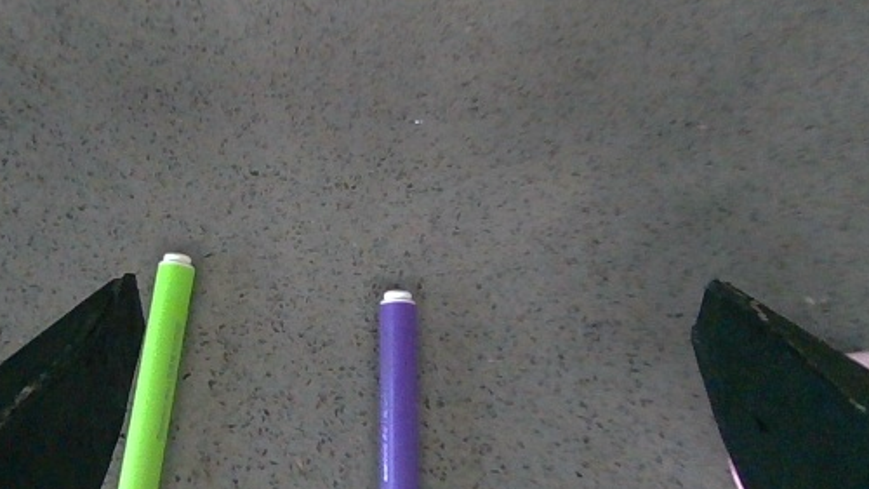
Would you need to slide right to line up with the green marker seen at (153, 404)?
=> no
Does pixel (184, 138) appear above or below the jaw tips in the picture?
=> above
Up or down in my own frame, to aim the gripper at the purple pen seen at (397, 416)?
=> down
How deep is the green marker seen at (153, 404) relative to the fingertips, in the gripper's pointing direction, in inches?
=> ~4.5 inches
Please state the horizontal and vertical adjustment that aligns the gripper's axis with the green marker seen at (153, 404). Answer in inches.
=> 3.4 inches left / 6.0 inches down
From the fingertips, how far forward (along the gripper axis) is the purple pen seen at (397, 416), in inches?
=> ~4.4 inches
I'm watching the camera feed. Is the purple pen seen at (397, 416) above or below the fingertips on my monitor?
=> below
